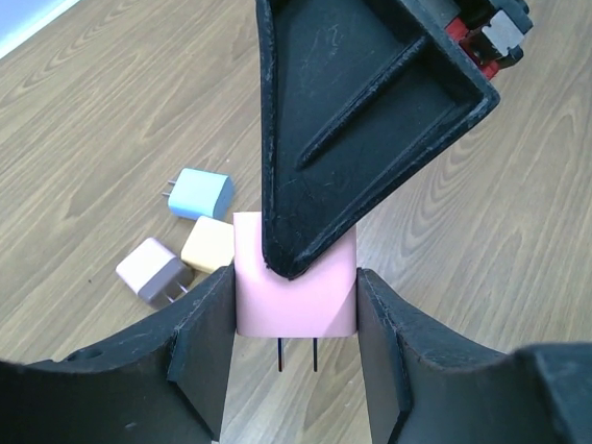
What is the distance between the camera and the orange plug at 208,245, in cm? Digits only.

32.8

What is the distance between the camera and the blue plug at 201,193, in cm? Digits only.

35.2

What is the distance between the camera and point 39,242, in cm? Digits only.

37.2

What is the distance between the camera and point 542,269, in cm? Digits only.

32.4

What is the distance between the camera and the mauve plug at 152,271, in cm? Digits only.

32.1

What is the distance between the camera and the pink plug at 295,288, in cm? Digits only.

13.3

